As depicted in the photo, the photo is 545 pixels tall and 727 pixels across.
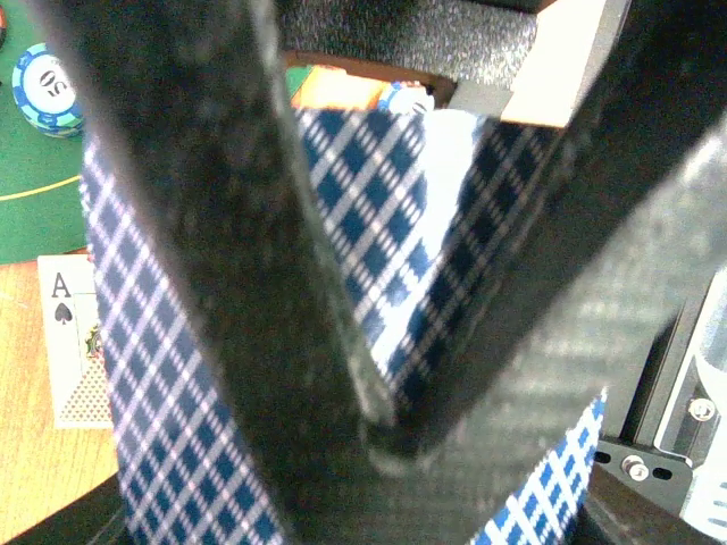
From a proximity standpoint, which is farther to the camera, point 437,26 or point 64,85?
point 64,85

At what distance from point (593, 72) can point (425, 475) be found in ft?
0.833

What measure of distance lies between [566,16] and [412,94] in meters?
0.091

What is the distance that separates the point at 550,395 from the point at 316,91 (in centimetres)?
22.4

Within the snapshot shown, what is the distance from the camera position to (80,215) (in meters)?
0.239

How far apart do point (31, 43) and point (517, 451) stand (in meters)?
0.299

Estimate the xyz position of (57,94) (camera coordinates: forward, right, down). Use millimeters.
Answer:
(218, -150, -89)

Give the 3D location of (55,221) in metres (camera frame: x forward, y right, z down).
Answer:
(0.239, -0.165, -0.029)

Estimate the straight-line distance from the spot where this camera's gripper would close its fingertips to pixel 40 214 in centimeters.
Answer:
23.5

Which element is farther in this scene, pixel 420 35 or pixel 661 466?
pixel 661 466

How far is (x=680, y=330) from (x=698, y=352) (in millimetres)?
15

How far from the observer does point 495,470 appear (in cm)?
3.9

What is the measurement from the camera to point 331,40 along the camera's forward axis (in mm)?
85

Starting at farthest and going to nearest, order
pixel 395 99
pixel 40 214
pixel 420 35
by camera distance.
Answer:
pixel 40 214, pixel 395 99, pixel 420 35

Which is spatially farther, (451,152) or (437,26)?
(437,26)

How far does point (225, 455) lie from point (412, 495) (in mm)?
19

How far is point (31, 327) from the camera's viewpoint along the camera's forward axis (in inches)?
9.73

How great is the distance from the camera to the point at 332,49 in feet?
0.280

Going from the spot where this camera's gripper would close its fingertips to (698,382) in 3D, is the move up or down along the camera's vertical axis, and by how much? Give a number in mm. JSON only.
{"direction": "down", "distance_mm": 25}

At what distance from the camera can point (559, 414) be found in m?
0.037

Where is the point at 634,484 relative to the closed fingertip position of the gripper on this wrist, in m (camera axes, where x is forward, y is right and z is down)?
(0.147, 0.151, 0.081)

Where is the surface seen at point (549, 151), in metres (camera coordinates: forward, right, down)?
(0.042, 0.018, -0.012)

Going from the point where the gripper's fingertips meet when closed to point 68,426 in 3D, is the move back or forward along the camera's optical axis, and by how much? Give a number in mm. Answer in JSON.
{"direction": "forward", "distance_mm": 137}

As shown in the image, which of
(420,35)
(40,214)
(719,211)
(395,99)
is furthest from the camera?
(40,214)

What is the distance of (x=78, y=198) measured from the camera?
0.779 ft

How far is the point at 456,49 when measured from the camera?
8.8 centimetres

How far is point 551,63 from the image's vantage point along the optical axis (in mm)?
227
